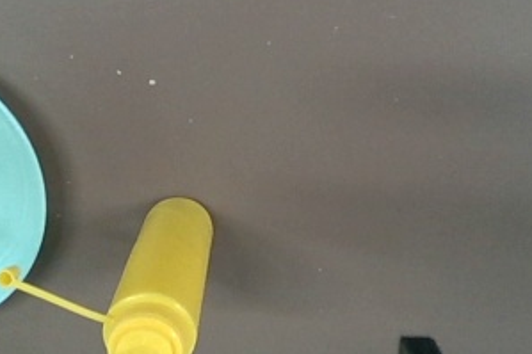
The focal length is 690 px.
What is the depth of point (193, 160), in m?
0.471
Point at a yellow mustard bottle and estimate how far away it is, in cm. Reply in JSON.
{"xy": [150, 328], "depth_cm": 33.8}
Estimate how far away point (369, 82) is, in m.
0.455
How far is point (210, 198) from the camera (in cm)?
47.7
